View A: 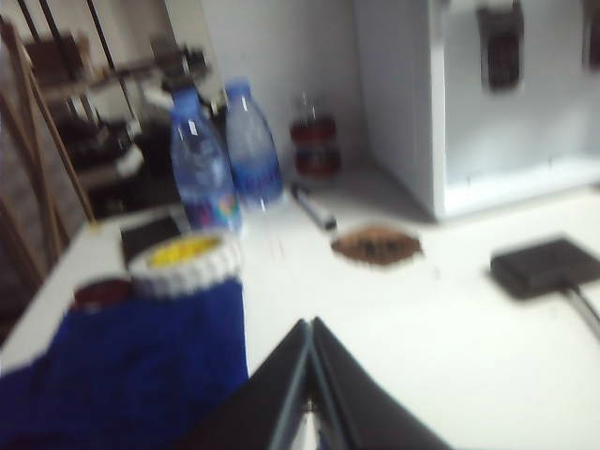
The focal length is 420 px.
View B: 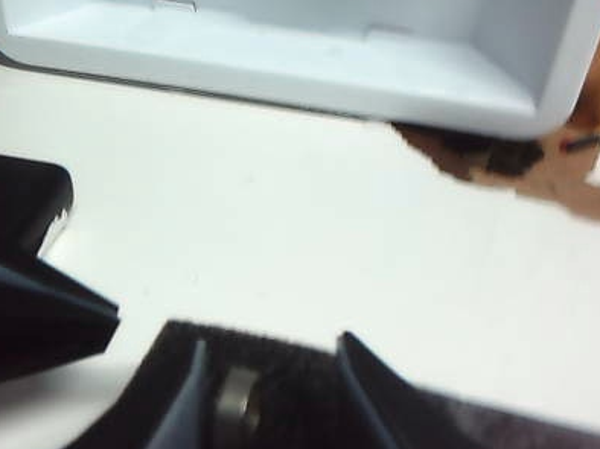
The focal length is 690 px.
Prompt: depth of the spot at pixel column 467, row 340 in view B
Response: 0.213m.

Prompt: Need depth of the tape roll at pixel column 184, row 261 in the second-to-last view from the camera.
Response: 0.415m.

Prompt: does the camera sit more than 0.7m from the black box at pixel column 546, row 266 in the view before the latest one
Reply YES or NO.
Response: NO.

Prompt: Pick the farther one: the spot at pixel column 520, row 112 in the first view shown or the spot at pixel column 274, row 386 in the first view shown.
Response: The spot at pixel column 520, row 112 in the first view shown.

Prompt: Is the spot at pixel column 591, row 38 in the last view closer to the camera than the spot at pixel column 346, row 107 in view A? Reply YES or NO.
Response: YES.

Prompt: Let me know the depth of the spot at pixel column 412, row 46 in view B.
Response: 0.302m.

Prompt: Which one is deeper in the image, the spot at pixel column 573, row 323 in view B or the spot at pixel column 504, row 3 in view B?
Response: The spot at pixel column 504, row 3 in view B.

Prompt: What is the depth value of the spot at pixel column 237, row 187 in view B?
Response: 0.254m.

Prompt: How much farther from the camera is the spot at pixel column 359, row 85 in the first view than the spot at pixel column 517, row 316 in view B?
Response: 0.422m.

